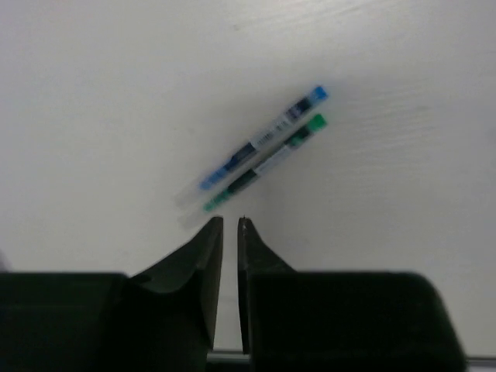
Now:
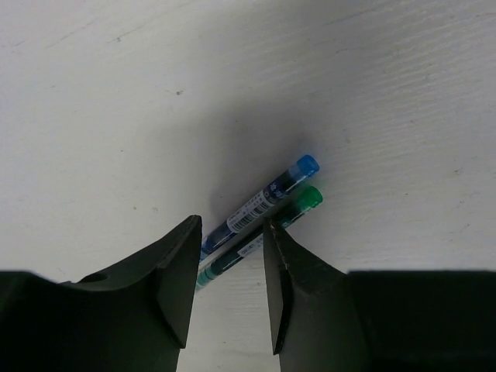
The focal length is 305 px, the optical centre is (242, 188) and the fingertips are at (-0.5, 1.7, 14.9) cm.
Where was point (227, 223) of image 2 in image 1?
[252, 141]
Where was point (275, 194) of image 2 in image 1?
[294, 114]
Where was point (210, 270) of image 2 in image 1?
[227, 190]
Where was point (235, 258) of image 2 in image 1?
[251, 178]
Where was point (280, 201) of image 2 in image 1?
[297, 122]
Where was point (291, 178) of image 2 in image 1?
[307, 102]
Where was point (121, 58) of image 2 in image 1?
out of view
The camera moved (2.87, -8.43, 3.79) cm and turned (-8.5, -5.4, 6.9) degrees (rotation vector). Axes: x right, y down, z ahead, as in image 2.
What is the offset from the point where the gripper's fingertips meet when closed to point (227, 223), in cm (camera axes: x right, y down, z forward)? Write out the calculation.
In image 1: (252, 141)
Lens distortion: small
With the camera's turn undone = (252, 141) rotated by (8.5, 5.4, -6.9) degrees = (273, 90)
Disparity in y = 90 - 223 = -133 px
Pixels from centre = 90 - 188 = -98 px
Depth = (focal length × move down - pixels from centre × move ahead) / disparity = (305 × (-8.43) - (-98) × 3.79) / (-133) = (-2571.15 - (-371.42)) / (-133) = -2199.73 / (-133) = 16.5 cm
Right of the camera = (x - centre x) × depth / focal length = (227 - 242) × 16.5 / 305 = -0.8 cm
Down from the camera = (y - centre y) × depth / focal length = (223 - 188) × 16.5 / 305 = 1.9 cm
Offset = (right, down, depth) - fingertips = (-0.8, 1.9, 16.5) - (-0.5, 1.7, 14.9) = (-0.3, 0.2, 1.6) cm
Would closing now pinch that exact spot? maybe
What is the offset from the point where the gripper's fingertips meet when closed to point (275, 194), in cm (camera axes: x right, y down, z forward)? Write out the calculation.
In image 1: (294, 114)
Lens distortion: small
With the camera's turn undone = (294, 114) rotated by (8.5, 5.4, -6.9) degrees = (315, 54)
Disparity in y = 54 - 194 = -140 px
Pixels from centre = 54 - 188 = -134 px
Depth = (focal length × move down - pixels from centre × move ahead) / disparity = (305 × (-8.43) - (-134) × 3.79) / (-140) = (-2571.15 - (-507.86)) / (-140) = -2063.29 / (-140) = 14.7 cm
Right of the camera = (x - centre x) × depth / focal length = (275 - 242) × 14.7 / 305 = 1.6 cm
Down from the camera = (y - centre y) × depth / focal length = (194 - 188) × 14.7 / 305 = 0.3 cm
Offset = (right, down, depth) - fingertips = (1.6, 0.3, 14.7) - (-0.5, 1.7, 14.9) = (2.1, -1.4, -0.2) cm
Would closing now pinch that exact spot? maybe
